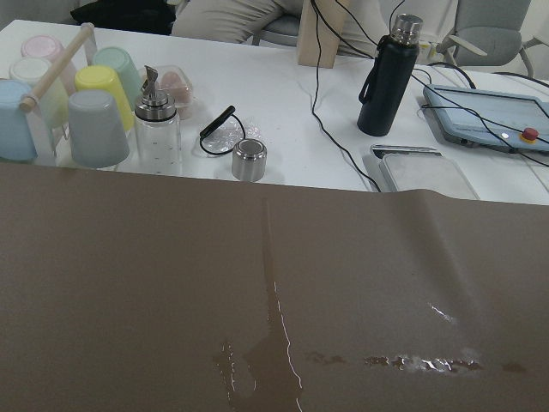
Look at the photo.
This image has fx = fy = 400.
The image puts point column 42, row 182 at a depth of 46.7 centimeters.
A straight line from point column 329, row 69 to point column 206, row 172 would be 53.2 centimeters long.
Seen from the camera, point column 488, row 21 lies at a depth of 183.5 centimeters.
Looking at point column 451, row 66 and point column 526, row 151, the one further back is point column 451, row 66.
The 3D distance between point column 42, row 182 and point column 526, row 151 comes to 89.3 centimeters.
